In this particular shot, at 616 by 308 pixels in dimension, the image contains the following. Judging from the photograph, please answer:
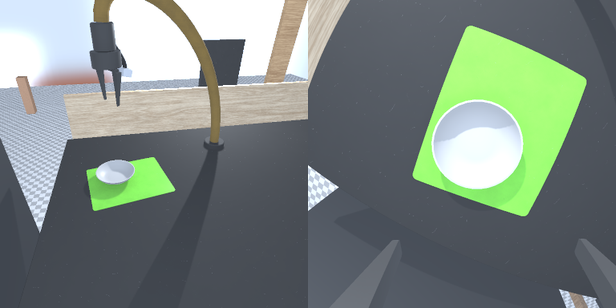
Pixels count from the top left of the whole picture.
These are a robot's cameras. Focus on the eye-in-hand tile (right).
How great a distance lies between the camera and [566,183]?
1.208ft

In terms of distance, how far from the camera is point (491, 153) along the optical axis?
354mm

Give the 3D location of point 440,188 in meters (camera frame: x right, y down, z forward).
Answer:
(-0.038, 0.061, 0.378)

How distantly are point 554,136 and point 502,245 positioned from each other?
23.6cm

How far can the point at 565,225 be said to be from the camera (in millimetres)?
392

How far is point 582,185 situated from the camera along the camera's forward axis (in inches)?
14.51

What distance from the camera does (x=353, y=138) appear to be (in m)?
0.363

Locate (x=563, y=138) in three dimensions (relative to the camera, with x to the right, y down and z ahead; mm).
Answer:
(176, -27, 346)

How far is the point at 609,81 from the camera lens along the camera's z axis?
0.316m

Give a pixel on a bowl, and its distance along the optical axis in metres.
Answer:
[477, 144], 0.351 metres

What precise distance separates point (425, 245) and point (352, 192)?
1.655ft

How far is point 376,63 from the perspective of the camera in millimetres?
328

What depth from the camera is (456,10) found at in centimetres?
30.1

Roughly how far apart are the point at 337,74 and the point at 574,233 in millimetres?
566

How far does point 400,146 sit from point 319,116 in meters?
0.182
